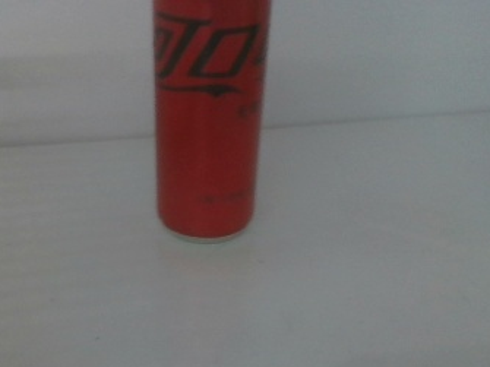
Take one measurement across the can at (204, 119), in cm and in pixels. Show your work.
Actual span ≈ 5.2 cm
Endpoints: (155, 119), (261, 119)
Span in pixels = 261 − 155 = 106 px
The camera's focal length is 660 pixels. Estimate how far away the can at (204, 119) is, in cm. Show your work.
Distance from the camera = focal length × actual span / span in pixels = 660 × 5.2 / 106 = 32.4 cm
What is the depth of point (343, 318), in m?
0.315
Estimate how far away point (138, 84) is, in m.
0.470
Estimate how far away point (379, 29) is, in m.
0.474
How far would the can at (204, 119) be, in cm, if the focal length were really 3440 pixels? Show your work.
Distance from the camera = focal length × actual span / span in pixels = 3440 × 5.2 / 106 = 168.8 cm
